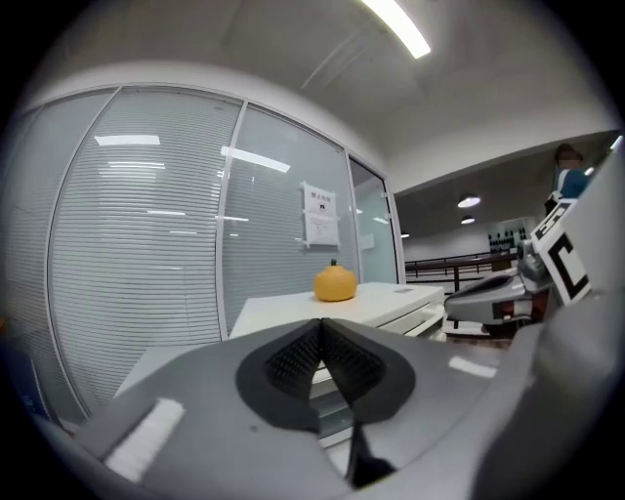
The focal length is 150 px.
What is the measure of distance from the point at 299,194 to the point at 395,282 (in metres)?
1.649

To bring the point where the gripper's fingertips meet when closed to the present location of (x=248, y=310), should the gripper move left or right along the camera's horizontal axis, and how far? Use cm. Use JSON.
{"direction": "left", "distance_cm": 13.0}

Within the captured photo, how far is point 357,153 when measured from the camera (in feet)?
5.216

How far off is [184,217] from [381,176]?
2253 mm

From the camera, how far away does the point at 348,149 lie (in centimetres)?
145.1

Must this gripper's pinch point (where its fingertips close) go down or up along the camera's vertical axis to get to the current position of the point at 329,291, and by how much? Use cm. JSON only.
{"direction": "down", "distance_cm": 3.4}

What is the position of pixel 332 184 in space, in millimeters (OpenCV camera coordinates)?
(171, -563, 1222)

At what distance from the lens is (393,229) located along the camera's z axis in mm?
1887

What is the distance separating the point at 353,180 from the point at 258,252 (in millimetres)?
1271

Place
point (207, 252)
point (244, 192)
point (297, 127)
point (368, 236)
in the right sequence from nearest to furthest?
1. point (207, 252)
2. point (244, 192)
3. point (297, 127)
4. point (368, 236)

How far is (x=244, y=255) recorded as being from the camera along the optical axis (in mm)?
743

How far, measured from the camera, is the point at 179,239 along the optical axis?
0.551 meters

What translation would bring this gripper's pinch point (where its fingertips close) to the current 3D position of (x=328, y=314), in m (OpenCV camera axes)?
(0.016, 0.049, 0.103)

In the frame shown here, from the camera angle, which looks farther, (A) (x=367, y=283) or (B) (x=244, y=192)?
(B) (x=244, y=192)

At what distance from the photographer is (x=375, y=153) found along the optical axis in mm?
1895

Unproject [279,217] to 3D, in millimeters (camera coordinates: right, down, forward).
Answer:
(-208, -193, 894)

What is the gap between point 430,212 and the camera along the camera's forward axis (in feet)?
13.860

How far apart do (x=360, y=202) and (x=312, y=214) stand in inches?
29.46

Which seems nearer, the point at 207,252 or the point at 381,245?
the point at 207,252

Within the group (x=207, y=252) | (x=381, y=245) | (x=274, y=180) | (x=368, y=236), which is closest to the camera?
(x=207, y=252)

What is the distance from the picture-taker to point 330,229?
3.663ft

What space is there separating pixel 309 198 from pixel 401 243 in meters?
1.597

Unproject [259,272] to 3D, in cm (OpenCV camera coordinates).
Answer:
(-29.7, 13.8, 77.7)

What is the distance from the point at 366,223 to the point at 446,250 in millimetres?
4800

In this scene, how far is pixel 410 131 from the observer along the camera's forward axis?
5.568 ft

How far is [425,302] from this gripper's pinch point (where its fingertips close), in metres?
0.249
